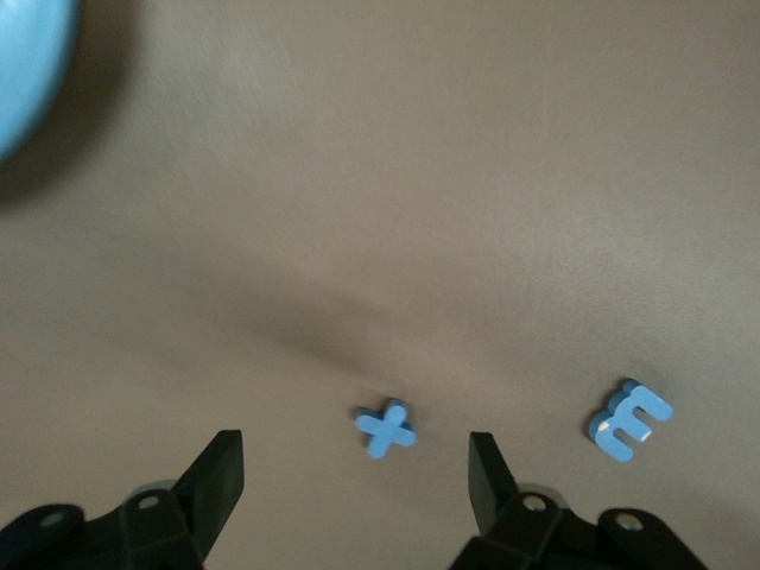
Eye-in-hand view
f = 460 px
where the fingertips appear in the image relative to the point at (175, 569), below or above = above
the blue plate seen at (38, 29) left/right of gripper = left
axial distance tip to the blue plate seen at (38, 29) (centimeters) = 2.5
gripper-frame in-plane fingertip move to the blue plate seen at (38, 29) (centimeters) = 12.2 left / 16.1 up
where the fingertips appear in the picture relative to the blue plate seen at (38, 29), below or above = below
